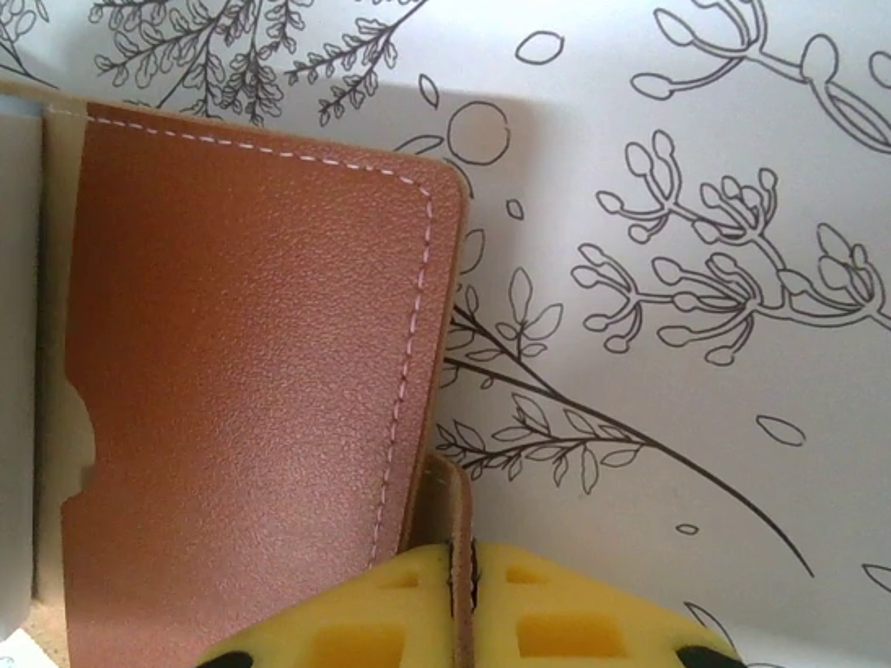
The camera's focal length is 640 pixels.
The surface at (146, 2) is 0 mm above the table.
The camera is 92 mm above the table.
